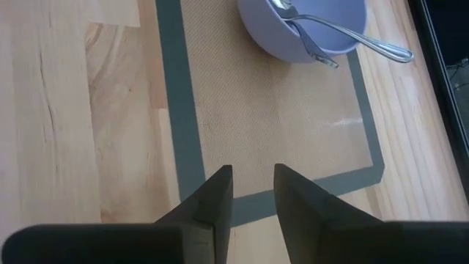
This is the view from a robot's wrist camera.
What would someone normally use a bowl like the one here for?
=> It is normally used for holding or serving food.
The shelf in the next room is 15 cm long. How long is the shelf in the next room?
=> The shelf in the next room is 15 cm long.
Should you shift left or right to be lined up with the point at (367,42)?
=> Right
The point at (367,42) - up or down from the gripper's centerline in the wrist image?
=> Up
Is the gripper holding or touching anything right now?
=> Nothing, as far as can be seen
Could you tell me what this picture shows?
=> A robot gripper's dark fingers point toward a mat with a dark green border on a wooden surface, where a light purple bowl holds metal utensils.
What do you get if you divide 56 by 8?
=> Dividing 56 by 8 gives 7.
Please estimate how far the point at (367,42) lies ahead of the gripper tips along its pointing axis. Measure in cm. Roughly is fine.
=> 15 centimeters
